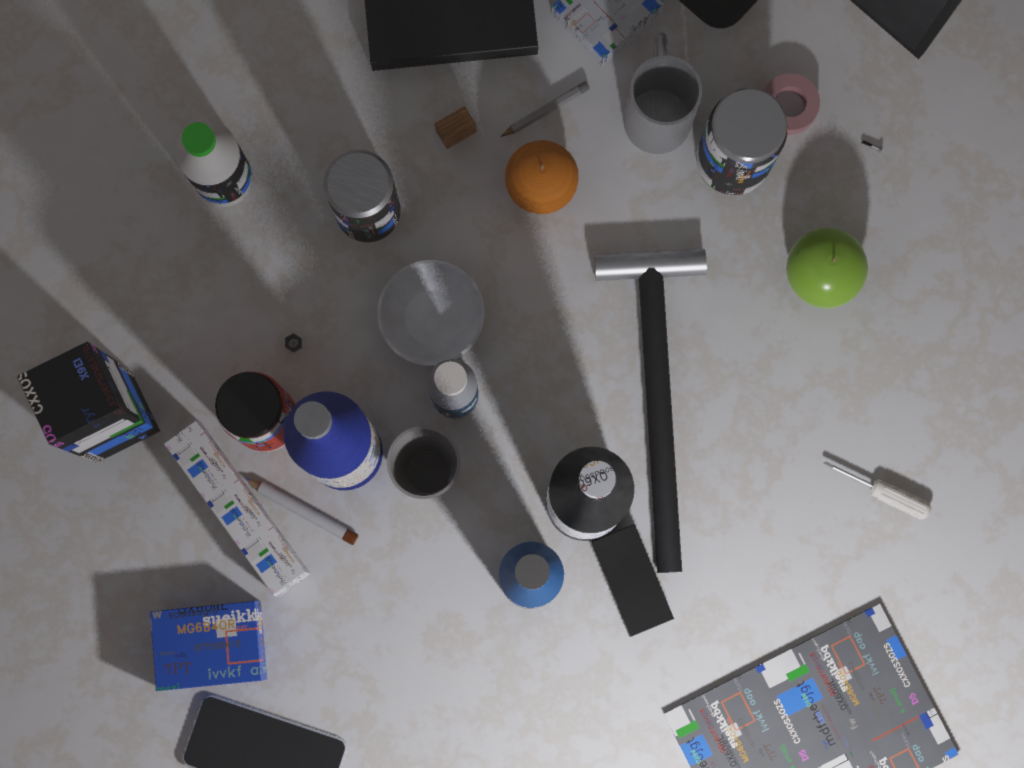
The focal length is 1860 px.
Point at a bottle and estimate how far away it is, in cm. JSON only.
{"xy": [531, 575], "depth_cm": 160.3}
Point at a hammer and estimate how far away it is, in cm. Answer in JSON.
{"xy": [657, 379], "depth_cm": 183.2}
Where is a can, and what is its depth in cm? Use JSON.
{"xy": [362, 195], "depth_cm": 175.7}
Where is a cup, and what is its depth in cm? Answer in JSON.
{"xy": [423, 462], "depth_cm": 184.3}
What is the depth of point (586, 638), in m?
1.825
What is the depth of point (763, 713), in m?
1.805
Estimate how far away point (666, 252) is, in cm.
185.2
